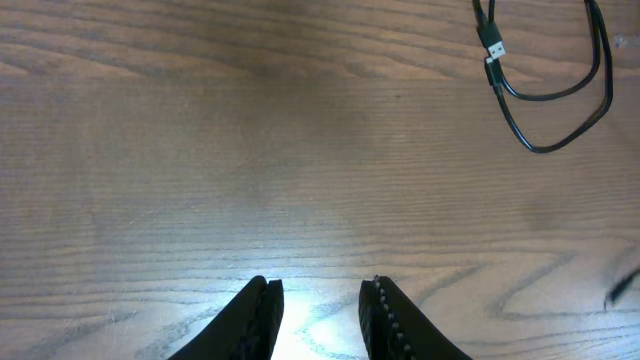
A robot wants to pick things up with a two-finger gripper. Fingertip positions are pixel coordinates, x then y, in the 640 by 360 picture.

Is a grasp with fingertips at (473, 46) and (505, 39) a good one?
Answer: Yes

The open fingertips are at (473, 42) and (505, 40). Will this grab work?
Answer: Yes

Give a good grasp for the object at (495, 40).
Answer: [[474, 47], [505, 40]]

